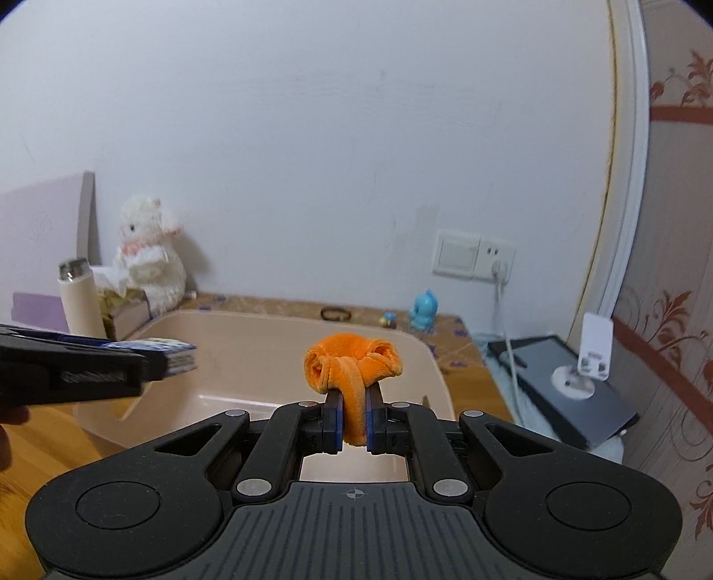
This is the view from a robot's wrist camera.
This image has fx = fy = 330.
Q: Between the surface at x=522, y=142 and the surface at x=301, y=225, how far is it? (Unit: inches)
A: Around 19.2 in, point to point.
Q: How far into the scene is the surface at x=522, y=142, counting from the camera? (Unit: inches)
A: It's roughly 21.8 in from the lens.
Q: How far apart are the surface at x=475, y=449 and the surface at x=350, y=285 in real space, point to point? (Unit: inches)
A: Around 24.6 in.
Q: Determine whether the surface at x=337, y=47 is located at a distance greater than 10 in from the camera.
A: Yes
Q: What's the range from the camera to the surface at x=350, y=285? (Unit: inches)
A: It's roughly 27.3 in from the lens.
